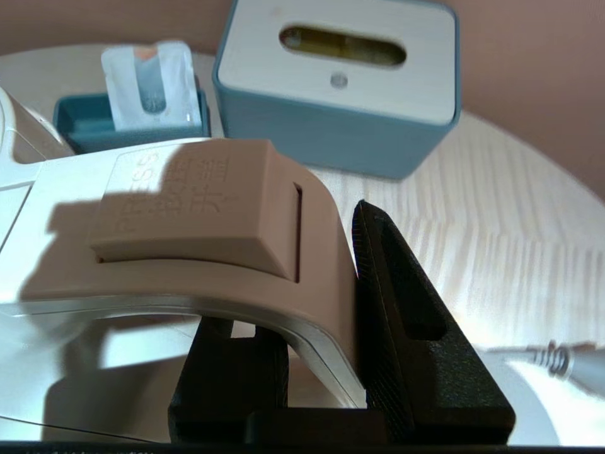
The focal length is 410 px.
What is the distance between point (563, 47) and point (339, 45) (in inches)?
7.54

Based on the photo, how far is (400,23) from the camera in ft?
0.970

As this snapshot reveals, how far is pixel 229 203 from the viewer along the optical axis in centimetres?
7.1

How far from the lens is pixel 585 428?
296mm

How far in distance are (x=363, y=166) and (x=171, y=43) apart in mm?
178

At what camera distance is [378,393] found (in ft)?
0.274

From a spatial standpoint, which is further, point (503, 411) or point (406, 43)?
point (406, 43)

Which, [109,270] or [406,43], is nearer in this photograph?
[109,270]

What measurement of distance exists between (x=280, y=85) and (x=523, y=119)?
28.7cm

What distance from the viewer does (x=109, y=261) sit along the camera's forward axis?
7.5 cm

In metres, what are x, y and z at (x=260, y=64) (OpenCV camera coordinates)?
(-0.028, -0.109, 0.273)

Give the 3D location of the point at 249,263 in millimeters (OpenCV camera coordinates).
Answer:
(-9, 6, 72)

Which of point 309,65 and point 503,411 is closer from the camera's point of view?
point 503,411

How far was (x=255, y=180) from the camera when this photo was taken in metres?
0.074

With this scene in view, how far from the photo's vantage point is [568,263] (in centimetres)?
34.5

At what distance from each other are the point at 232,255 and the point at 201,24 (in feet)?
1.016

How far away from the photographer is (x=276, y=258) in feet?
0.235

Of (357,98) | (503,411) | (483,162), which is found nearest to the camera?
(503,411)

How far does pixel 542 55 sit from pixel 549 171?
10.1 centimetres

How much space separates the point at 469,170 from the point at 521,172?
0.050 m

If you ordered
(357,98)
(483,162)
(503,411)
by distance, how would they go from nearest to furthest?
(503,411) → (357,98) → (483,162)

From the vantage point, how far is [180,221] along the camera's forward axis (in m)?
0.070

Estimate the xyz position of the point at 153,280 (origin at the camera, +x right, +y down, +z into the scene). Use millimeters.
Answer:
(-26, 10, 70)
